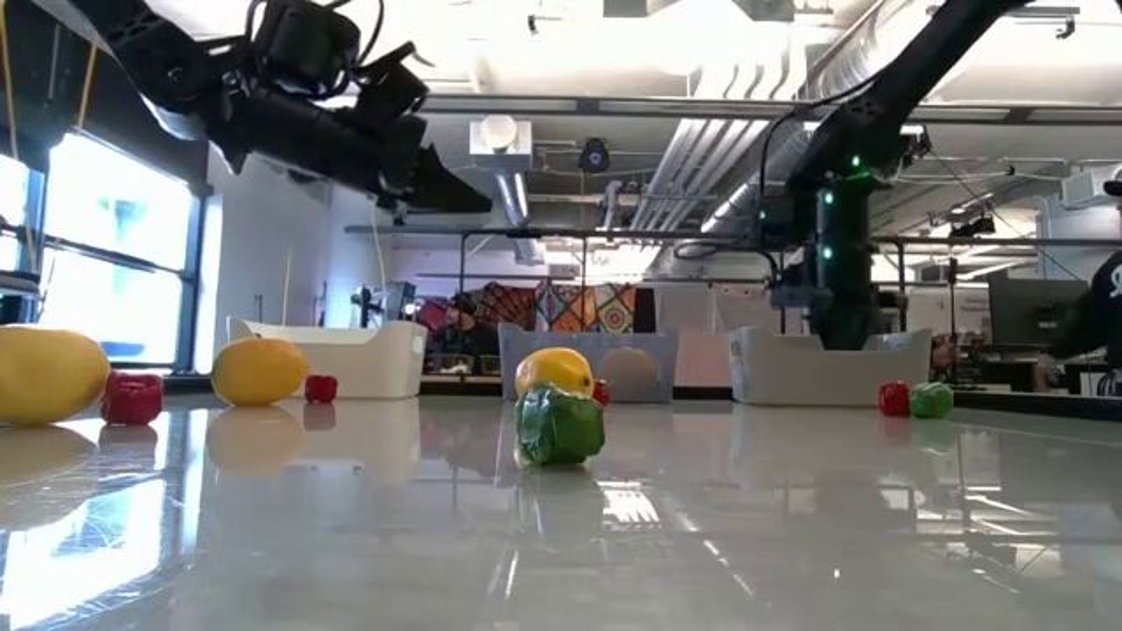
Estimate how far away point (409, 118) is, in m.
0.412
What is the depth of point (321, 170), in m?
0.462
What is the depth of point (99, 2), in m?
0.415
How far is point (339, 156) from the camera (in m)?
0.462
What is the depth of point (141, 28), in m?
0.416
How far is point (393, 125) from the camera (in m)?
0.411
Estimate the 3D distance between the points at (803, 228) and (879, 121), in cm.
13.2
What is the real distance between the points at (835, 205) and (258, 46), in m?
0.560
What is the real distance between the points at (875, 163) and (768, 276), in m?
0.162
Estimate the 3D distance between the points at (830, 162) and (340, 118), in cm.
49.2
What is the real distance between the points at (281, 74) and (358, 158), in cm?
9.0
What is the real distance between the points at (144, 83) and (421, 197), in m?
0.207
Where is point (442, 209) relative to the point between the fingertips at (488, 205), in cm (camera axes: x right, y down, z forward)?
-3.6, 0.8, -2.8
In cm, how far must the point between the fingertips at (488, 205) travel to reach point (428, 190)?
5.8
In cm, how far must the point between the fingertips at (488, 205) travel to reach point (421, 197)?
6.6
